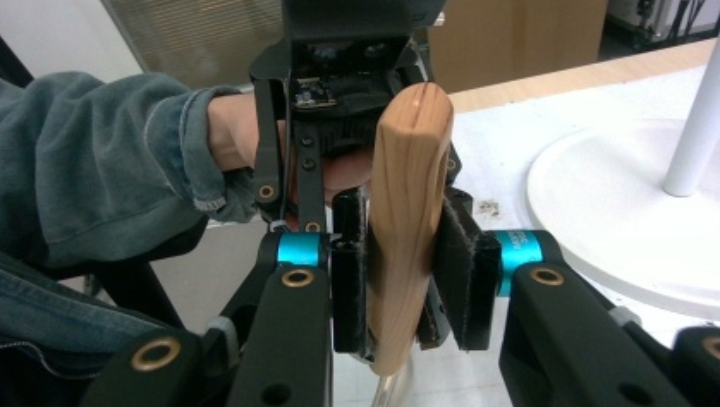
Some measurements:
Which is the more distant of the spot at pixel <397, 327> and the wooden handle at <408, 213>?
the spot at pixel <397, 327>

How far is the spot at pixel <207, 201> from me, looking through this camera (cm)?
26.6 cm

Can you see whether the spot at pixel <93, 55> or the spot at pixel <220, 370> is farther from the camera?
the spot at pixel <93, 55>

